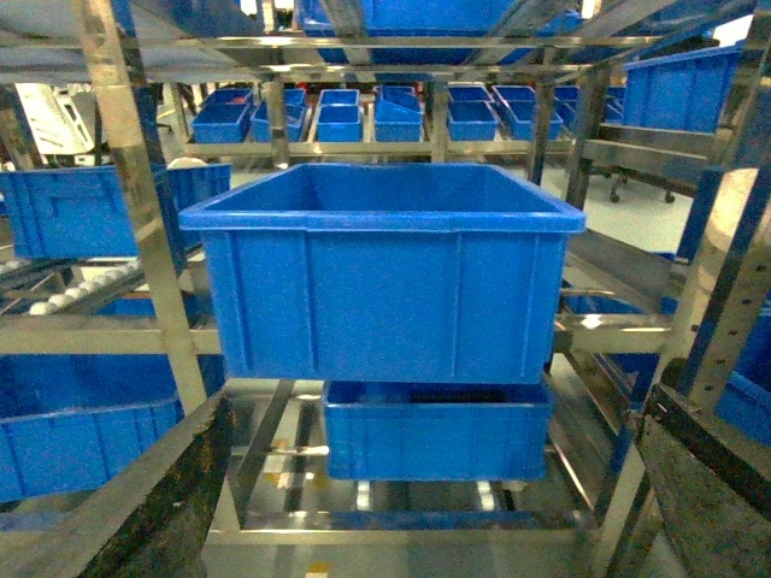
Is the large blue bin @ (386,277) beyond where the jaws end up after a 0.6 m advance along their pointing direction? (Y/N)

N

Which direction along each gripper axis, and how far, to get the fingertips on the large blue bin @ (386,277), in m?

0.019 m left, 0.133 m down and 0.310 m forward

